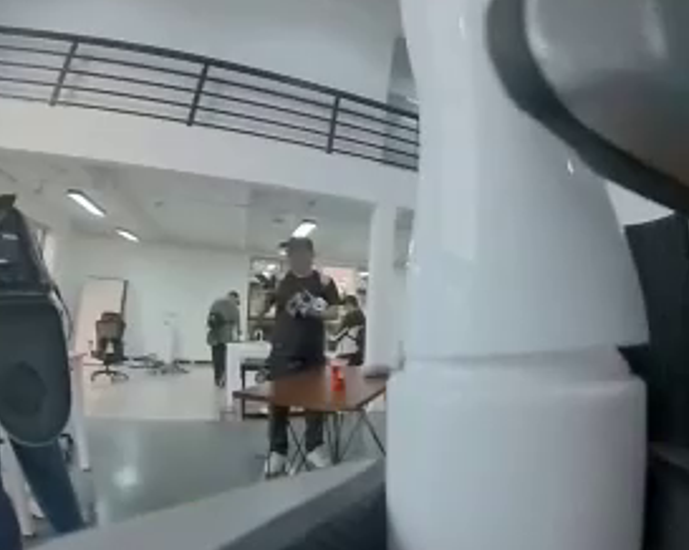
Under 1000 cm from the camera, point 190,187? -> yes
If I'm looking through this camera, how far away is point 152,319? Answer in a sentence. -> The camera is separated from point 152,319 by 1009 cm.
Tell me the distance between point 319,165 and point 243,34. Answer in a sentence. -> The vector from point 319,165 to point 243,34 has a length of 237 cm.
